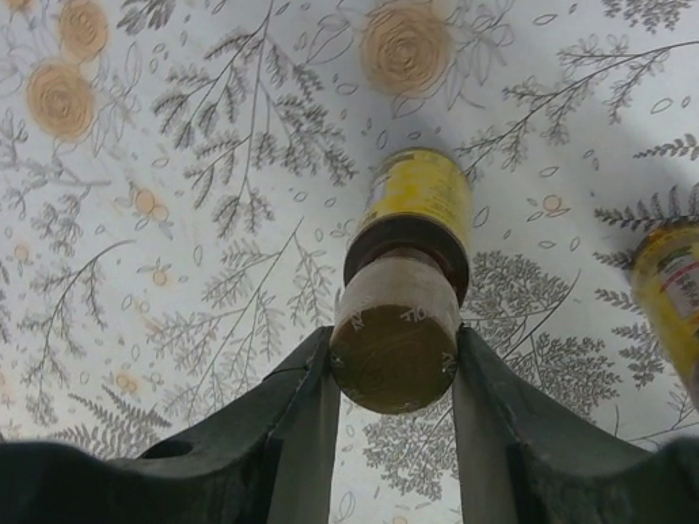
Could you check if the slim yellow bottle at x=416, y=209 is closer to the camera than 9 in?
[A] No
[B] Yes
[B] Yes
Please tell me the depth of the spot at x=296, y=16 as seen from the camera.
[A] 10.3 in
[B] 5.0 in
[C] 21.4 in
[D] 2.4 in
[A] 10.3 in
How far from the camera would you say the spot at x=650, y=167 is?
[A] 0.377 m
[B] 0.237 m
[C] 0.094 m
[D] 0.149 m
[B] 0.237 m
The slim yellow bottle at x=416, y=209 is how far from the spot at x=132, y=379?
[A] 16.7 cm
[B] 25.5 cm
[B] 25.5 cm
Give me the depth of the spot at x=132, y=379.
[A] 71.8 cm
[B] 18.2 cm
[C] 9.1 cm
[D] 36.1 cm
[D] 36.1 cm
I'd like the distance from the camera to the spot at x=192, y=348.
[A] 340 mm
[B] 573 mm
[A] 340 mm
